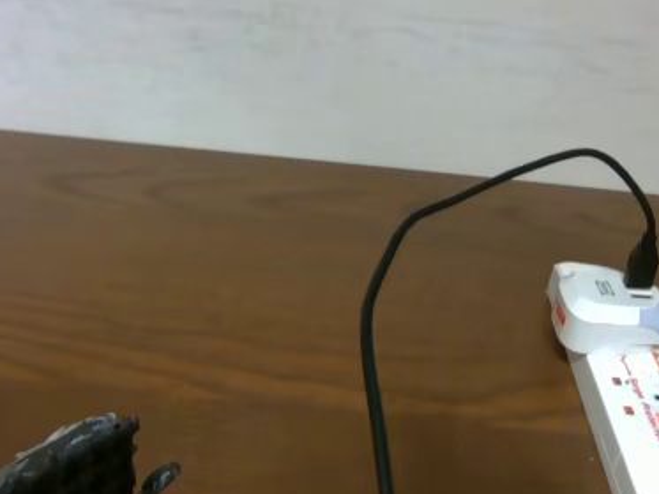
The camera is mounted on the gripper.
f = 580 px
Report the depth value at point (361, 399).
328 mm

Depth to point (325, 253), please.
464 mm

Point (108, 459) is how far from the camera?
94 mm

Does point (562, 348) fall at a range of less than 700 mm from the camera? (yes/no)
yes

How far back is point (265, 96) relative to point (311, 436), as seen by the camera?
299 mm

